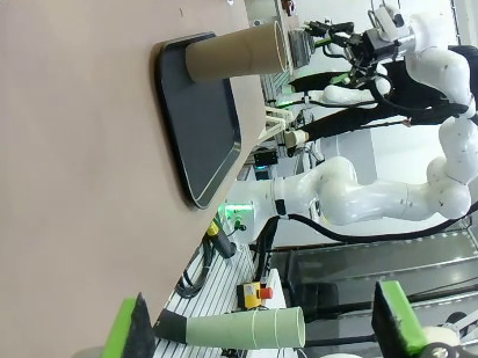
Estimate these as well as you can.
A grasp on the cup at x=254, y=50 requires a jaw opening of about 0.067 meters.
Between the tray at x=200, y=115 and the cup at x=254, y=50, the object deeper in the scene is the tray.
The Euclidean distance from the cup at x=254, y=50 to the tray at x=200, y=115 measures 0.193 meters.
